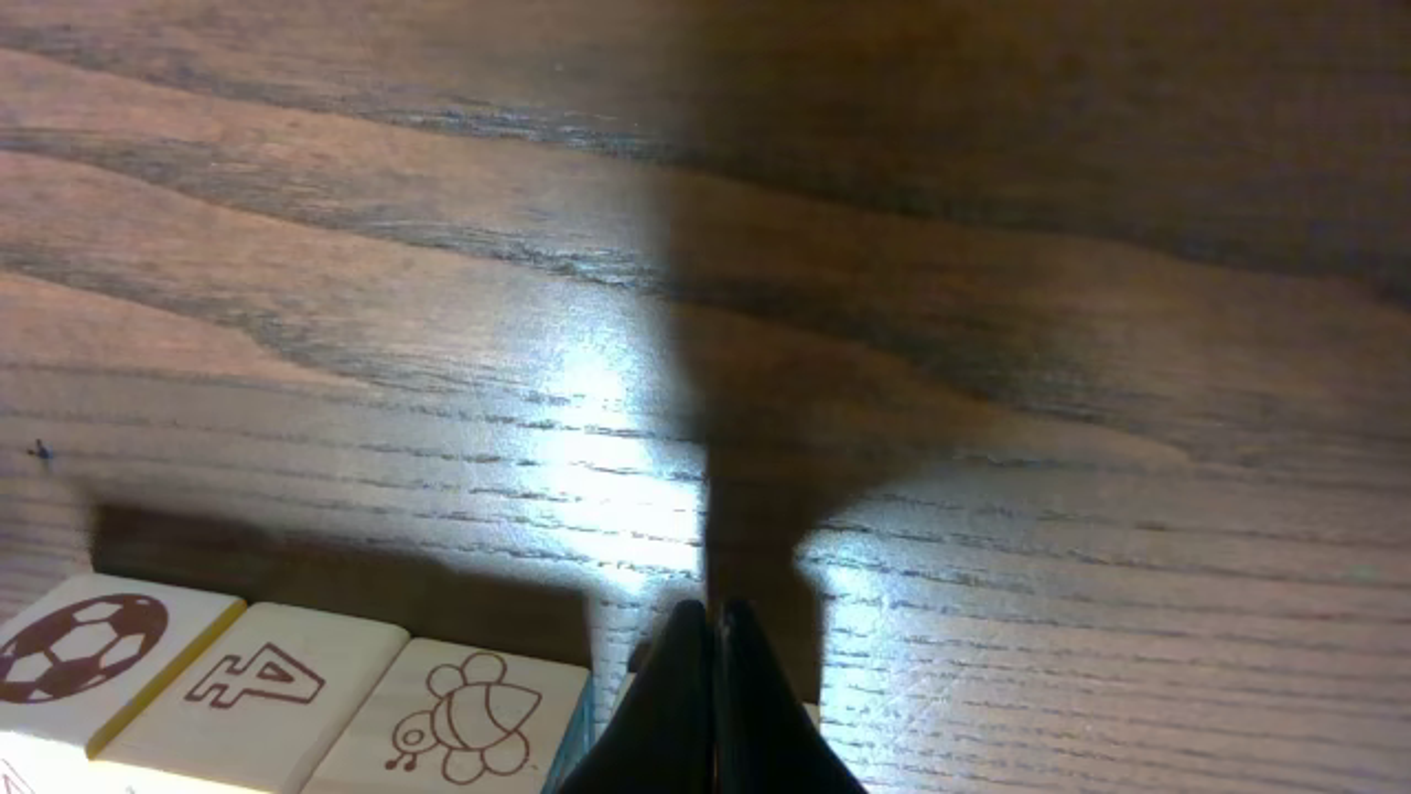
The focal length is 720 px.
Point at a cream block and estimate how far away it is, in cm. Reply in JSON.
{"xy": [472, 724], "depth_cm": 10.2}
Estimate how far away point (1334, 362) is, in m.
0.076
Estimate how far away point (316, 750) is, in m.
0.096
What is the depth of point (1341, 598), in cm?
8.7
